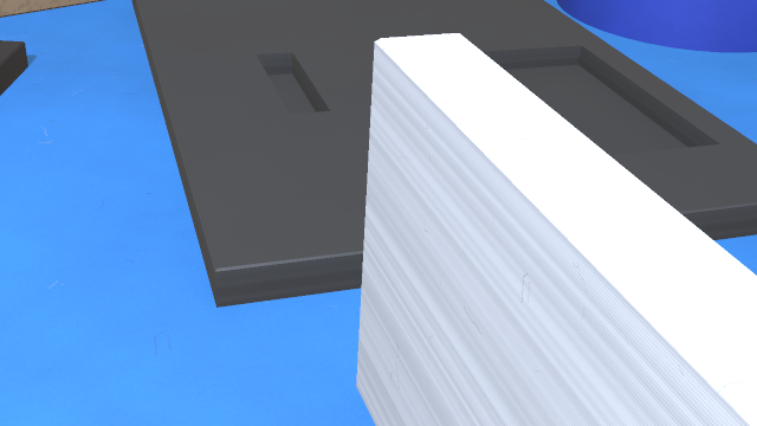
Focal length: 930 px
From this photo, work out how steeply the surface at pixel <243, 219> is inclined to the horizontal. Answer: 0 deg
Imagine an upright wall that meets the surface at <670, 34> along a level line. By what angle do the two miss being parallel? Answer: 0 deg
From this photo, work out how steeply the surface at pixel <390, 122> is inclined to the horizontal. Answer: 90 deg
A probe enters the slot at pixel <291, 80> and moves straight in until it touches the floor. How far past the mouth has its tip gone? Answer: 0.3 inches
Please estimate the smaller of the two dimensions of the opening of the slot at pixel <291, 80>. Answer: 0.5 inches
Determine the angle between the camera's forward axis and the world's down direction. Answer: 60 deg
